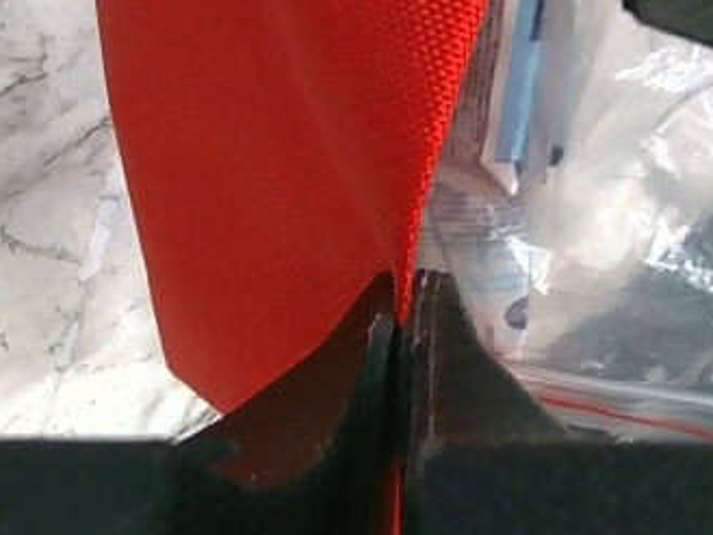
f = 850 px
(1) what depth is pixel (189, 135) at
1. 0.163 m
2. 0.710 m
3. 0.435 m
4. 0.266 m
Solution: 1
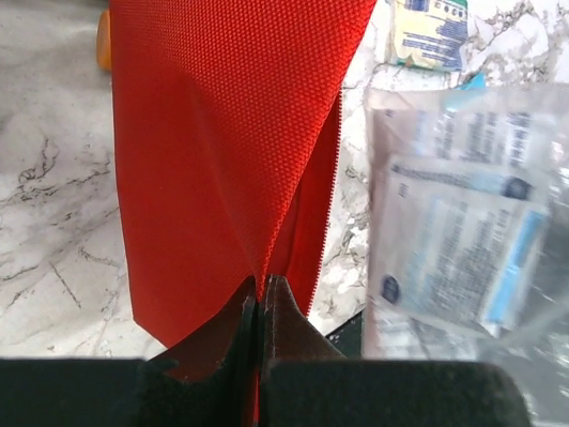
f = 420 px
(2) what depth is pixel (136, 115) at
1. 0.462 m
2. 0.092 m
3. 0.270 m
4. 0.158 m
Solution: 4
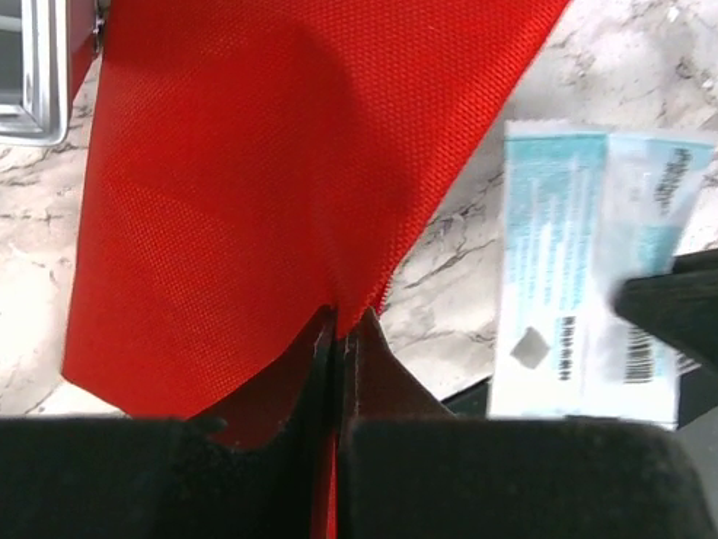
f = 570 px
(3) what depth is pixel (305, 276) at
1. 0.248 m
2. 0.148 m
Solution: 2
